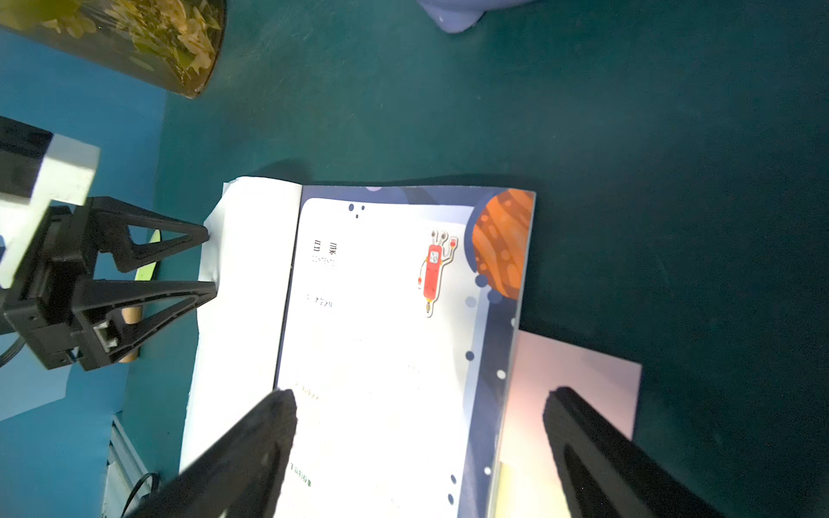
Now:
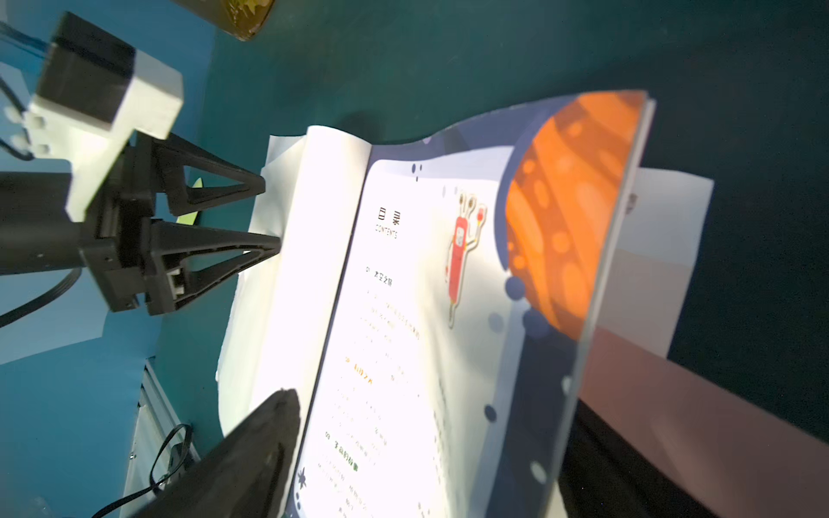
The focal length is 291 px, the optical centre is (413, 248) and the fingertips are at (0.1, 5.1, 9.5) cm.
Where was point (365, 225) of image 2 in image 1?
[302, 258]
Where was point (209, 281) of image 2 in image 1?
[144, 331]
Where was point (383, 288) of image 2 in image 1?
[324, 310]
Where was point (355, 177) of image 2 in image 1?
[292, 216]
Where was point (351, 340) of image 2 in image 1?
[299, 362]
